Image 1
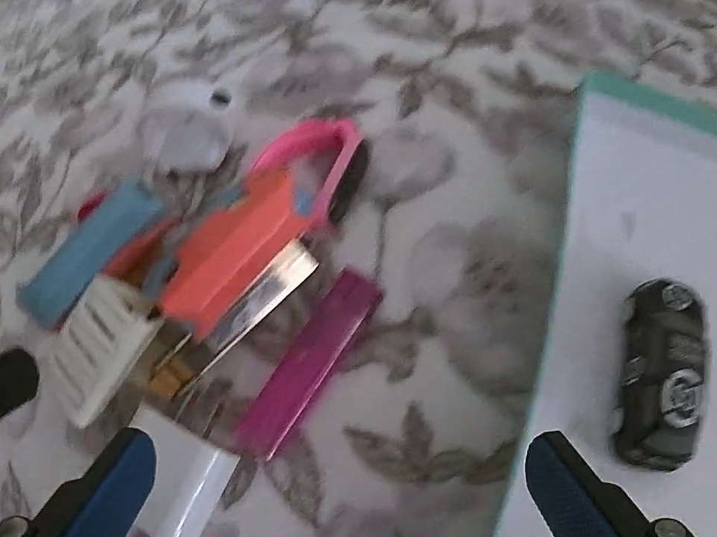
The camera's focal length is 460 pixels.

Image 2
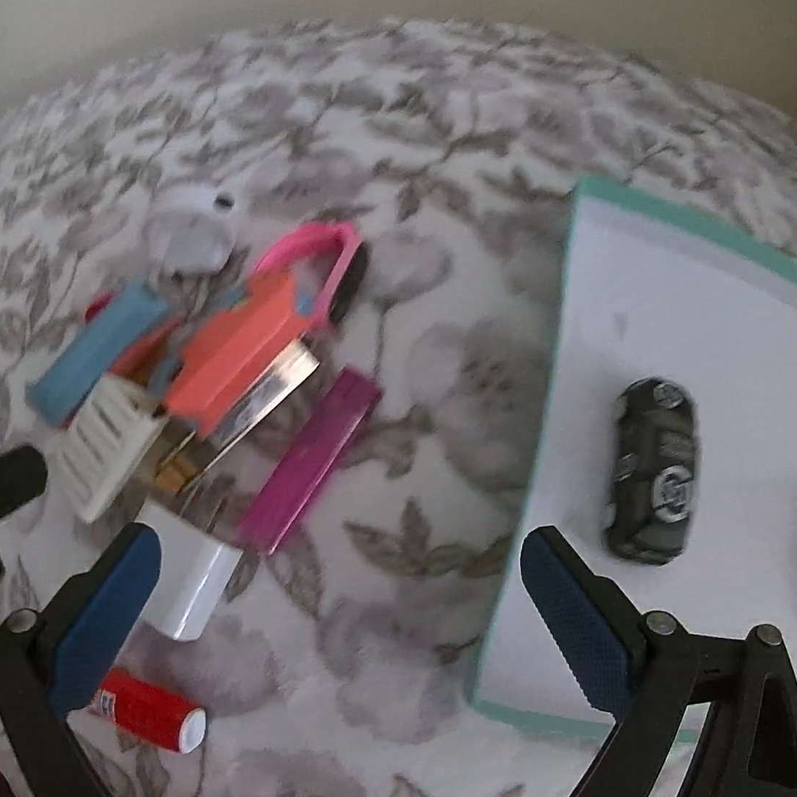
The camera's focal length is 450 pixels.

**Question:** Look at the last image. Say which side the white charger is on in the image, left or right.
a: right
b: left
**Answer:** b

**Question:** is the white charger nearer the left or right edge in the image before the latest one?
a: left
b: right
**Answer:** a

